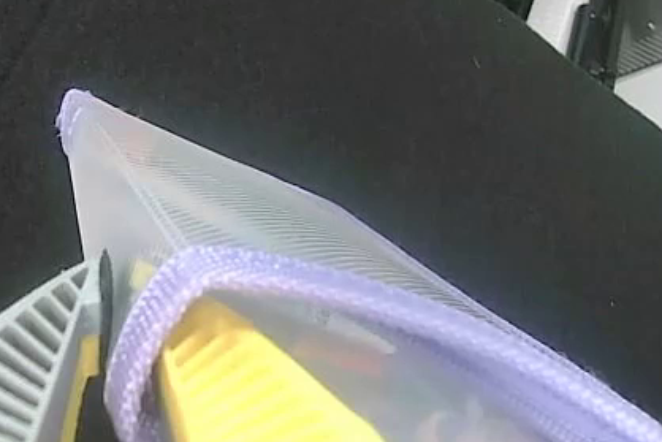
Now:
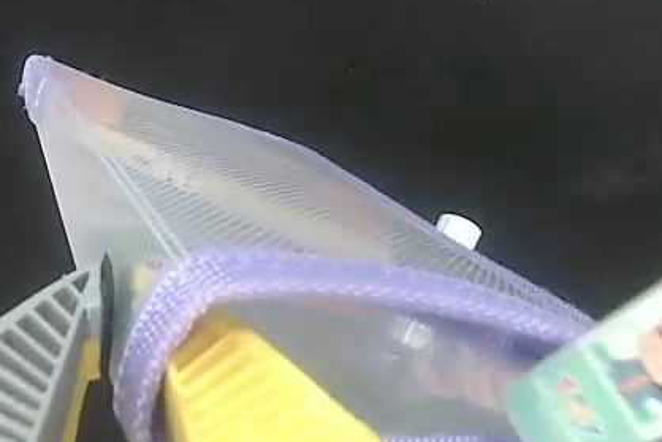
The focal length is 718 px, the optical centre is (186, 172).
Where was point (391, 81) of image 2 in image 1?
hidden
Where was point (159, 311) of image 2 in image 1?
moved
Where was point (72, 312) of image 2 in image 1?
on the gripper
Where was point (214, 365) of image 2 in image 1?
moved
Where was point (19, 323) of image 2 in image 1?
on the gripper
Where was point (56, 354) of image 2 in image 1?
on the gripper
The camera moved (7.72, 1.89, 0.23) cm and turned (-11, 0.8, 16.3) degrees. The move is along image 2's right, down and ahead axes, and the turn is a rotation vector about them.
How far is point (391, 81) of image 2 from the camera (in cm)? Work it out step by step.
Same point in image 1: hidden, so can't triangulate
Estimated depth ≈ 35.8 cm
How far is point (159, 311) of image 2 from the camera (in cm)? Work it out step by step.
Same point in image 1: it moved, so can't triangulate
Estimated depth ≈ 11.2 cm
